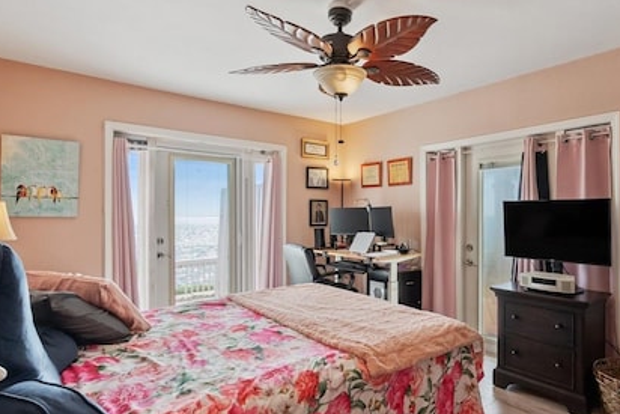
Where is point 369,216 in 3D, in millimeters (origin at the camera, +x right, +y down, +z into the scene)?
(726, 111, 4452)

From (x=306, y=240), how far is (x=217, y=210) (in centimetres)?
110

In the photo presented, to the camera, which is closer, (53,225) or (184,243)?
(53,225)

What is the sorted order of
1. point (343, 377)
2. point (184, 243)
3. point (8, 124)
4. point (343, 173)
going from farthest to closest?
point (343, 173)
point (184, 243)
point (8, 124)
point (343, 377)

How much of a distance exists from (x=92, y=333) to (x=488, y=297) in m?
3.16

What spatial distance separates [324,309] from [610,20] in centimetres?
254

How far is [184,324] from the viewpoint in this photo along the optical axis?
91.6 inches

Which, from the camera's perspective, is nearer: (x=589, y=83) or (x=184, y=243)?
(x=589, y=83)

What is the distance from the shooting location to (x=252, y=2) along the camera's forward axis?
236 centimetres

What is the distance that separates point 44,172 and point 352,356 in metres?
3.11

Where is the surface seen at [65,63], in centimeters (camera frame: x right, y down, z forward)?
(-189, -113, 352)

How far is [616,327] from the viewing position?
2.43m

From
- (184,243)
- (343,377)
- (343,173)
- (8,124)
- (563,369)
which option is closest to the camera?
(343,377)

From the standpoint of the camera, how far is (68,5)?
2.56 metres

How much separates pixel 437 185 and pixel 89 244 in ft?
10.7

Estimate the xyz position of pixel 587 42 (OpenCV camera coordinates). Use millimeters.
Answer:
(1961, -1158, 2472)

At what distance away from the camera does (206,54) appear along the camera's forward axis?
3164 millimetres

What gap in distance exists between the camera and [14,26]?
2.91m

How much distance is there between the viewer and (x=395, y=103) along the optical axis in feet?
13.7

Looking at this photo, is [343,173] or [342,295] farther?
[343,173]

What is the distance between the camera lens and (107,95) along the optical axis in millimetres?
3873

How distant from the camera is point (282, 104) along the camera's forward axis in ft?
14.4

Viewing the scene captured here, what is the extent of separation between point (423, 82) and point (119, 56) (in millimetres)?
2351
